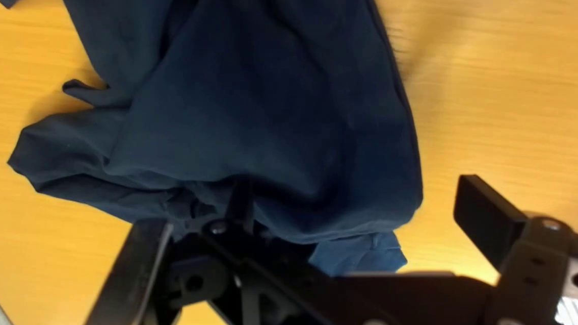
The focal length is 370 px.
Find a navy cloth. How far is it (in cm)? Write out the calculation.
Pixel: (240, 53)
Edges: (93, 65), (415, 136)
Size in pixels = sqrt((415 - 93)**2 + (136 - 65)**2) = 330 px
Actual size ~ 16.6 cm
Depth = focal length * actual size / size in pixels = 370 * 16.6 / 330 = 18.6 cm
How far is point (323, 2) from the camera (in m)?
0.177
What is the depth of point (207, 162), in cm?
19.0
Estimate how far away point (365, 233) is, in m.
0.230
